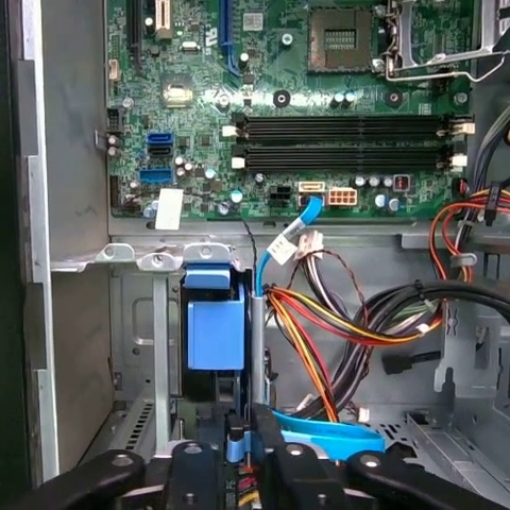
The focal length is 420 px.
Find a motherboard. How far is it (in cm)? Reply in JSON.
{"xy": [256, 106], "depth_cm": 28.4}
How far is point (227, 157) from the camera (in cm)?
28.8
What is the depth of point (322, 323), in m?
0.24
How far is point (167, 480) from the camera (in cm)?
9.7
